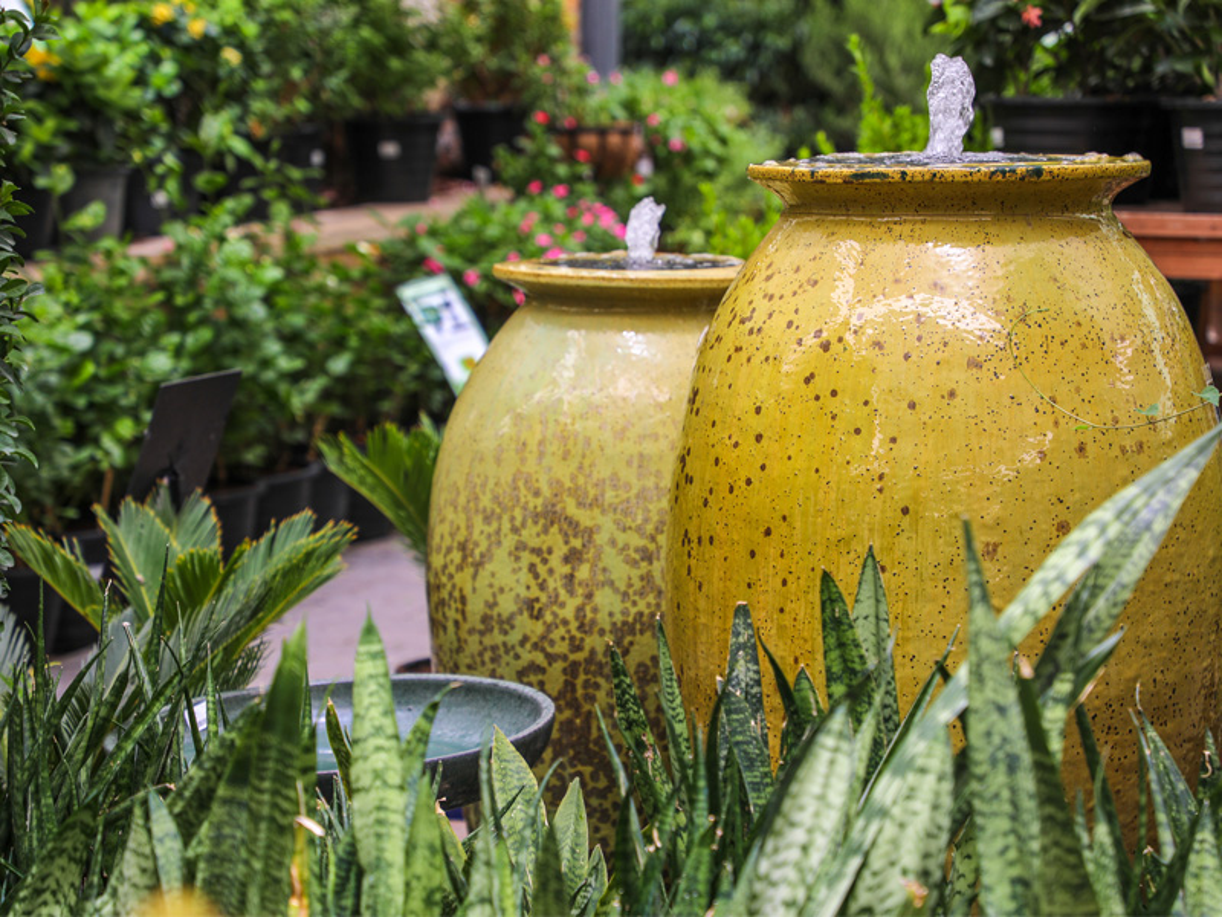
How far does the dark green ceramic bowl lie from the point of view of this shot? 2.7 m
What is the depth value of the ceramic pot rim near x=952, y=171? 2.3 m
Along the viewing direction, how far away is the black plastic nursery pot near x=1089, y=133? 3.6 m
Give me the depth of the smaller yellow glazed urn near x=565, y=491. 2.8 m
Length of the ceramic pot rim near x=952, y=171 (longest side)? 0.5 m
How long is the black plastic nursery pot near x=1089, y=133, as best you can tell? 0.4 m
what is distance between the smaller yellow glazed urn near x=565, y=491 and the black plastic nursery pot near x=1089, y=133 1.4 m
